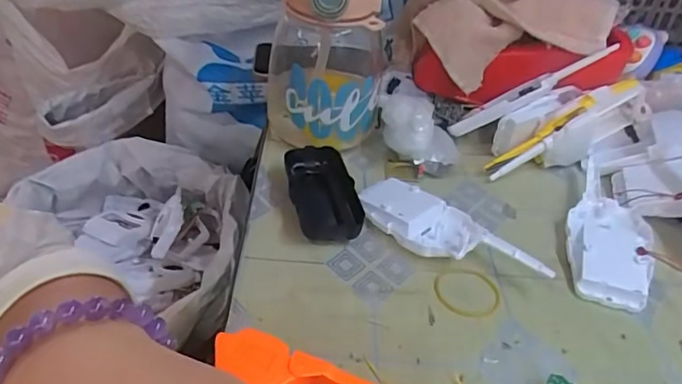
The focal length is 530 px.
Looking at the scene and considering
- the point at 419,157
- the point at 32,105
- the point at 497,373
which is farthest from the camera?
the point at 32,105

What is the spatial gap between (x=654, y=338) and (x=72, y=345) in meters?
0.378

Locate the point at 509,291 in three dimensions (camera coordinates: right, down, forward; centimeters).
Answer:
(12.7, 7.5, 40.4)

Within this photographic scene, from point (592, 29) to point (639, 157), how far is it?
126 millimetres

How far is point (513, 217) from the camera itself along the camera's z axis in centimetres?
47.2

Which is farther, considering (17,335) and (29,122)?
(29,122)

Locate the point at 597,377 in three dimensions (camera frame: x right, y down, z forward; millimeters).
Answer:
(170, 123, 355)

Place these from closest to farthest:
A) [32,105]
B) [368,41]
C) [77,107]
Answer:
[368,41]
[77,107]
[32,105]

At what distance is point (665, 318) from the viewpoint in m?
0.391

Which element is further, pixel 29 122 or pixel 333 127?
pixel 29 122

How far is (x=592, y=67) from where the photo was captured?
0.506 m

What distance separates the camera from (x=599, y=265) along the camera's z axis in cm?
40.9

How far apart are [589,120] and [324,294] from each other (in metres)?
0.304

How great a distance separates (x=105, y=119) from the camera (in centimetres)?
93.3

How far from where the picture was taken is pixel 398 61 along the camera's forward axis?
2.177ft

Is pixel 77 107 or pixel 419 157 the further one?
pixel 77 107

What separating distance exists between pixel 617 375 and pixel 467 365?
101 millimetres

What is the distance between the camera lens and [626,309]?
1.296 ft

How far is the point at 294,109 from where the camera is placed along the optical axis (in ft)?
1.614

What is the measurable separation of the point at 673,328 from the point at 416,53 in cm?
36.1

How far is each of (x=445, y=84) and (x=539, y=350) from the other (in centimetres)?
31.2

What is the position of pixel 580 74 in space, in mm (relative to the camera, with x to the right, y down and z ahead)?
(227, -111, 511)

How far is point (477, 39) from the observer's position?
1.722 ft
